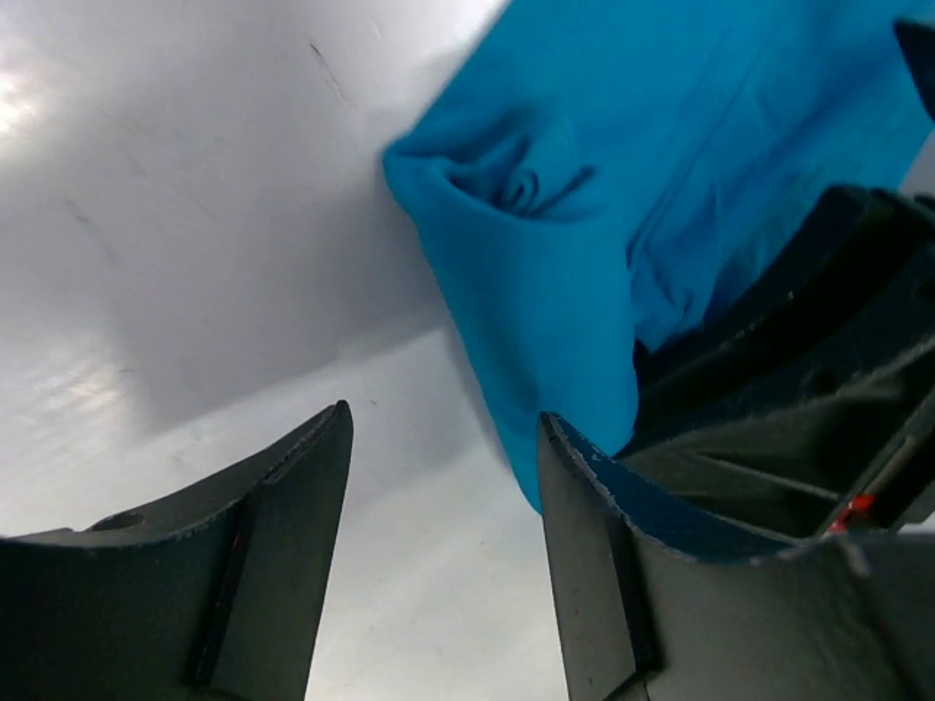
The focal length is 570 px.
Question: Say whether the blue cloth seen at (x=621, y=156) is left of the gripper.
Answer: Nope.

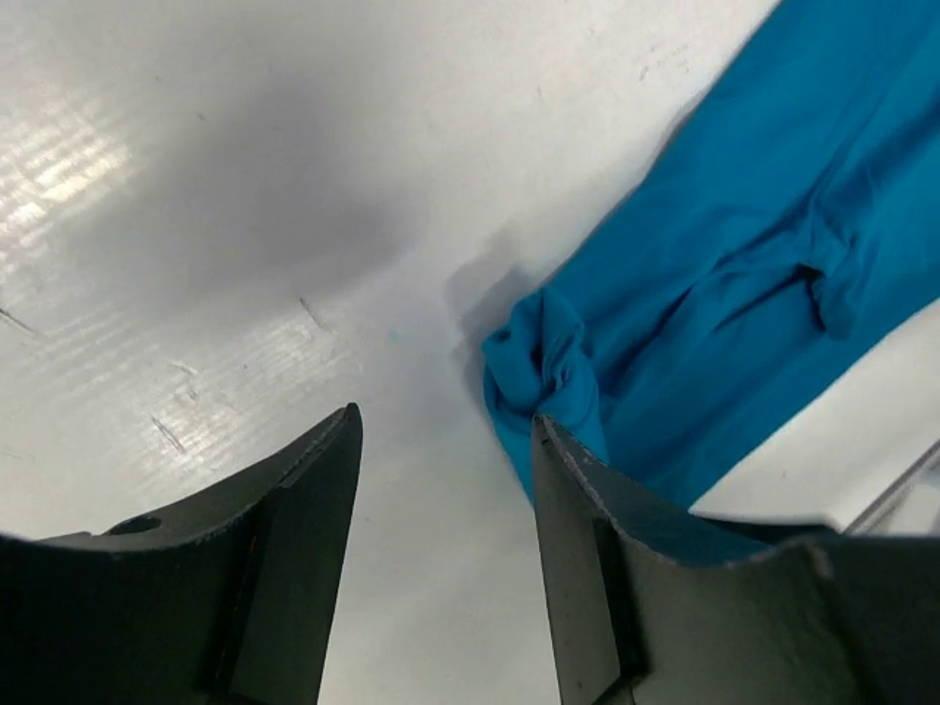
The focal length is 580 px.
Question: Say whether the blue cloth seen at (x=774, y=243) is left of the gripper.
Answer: Nope.

